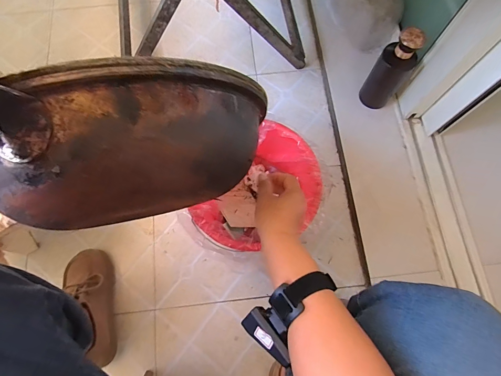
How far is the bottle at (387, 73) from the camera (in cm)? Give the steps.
Opposite edges: (419, 29), (365, 106)
Physical size ≈ 22.2 cm
Size in the image = √((419 − 365)² + (106 − 29)²) = 94 px
Focal length ≈ 300 px
Depth = focal length × physical size / size in the image = 300 × 22.2 / 94 = 70.9 cm
